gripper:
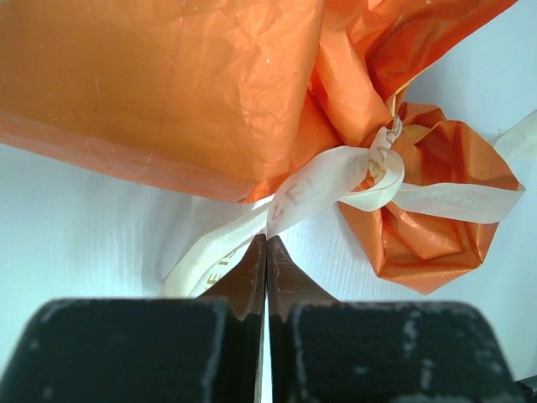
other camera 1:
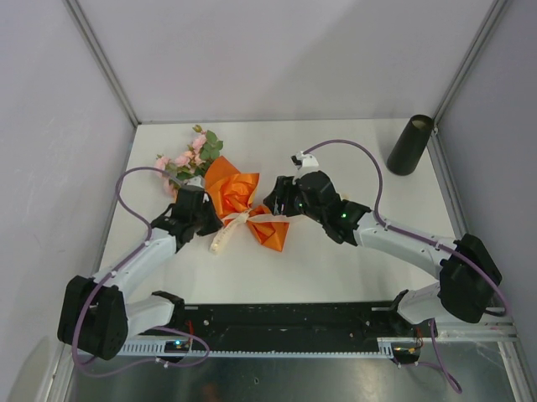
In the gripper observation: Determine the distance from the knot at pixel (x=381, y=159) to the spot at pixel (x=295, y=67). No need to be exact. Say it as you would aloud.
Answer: seventy-four millimetres
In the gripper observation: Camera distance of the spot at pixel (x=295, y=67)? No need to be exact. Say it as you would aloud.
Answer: one hundred millimetres
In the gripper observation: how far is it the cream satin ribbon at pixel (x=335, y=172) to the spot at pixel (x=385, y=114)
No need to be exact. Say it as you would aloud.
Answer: forty-four millimetres
